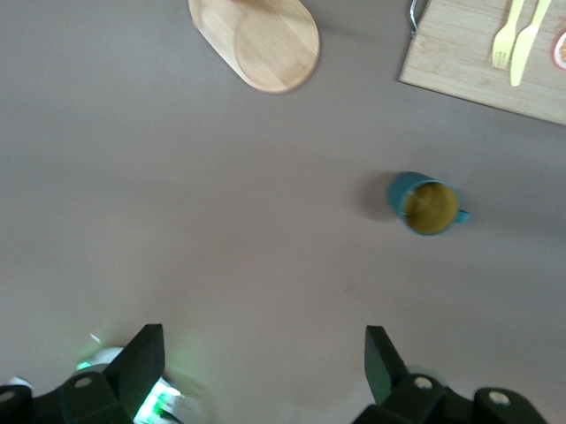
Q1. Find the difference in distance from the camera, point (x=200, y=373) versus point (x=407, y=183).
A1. about 0.18 m

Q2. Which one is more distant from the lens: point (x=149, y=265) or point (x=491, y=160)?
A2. point (x=149, y=265)

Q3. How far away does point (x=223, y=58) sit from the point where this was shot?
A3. about 0.54 m

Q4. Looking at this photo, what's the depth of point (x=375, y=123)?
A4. about 0.55 m

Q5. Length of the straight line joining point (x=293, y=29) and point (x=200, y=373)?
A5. about 0.66 m

